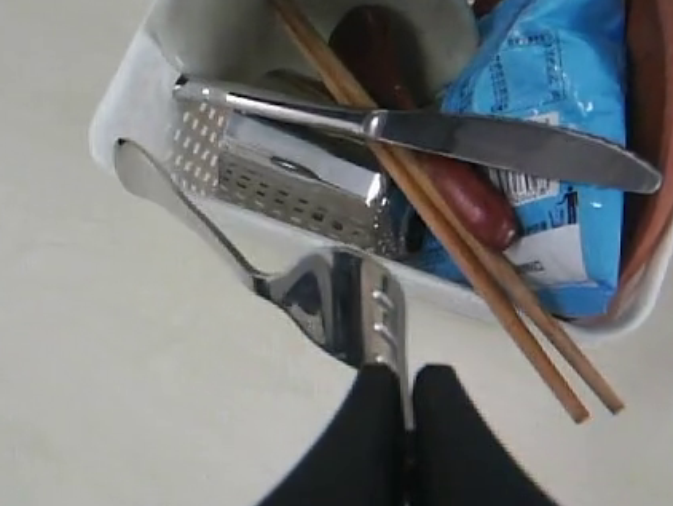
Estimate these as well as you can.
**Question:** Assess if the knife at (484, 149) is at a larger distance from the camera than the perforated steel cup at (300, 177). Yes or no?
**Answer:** No

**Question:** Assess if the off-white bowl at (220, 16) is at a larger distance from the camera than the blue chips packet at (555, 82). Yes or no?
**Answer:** Yes

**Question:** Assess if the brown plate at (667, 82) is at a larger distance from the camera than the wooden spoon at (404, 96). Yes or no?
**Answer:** No

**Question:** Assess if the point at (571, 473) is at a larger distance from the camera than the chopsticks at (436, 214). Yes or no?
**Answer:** Yes

